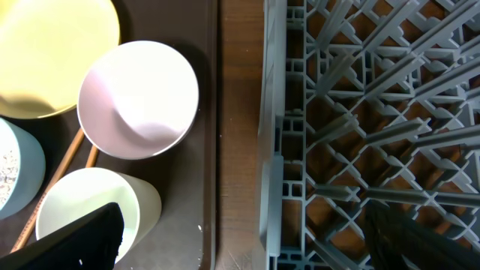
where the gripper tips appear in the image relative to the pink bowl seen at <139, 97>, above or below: Below.
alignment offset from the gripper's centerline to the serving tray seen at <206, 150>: Left: 35 mm; down: 57 mm.
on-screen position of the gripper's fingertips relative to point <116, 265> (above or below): Above.
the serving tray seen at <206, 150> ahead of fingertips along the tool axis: 165 mm.
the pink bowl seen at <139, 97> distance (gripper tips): 226 mm.
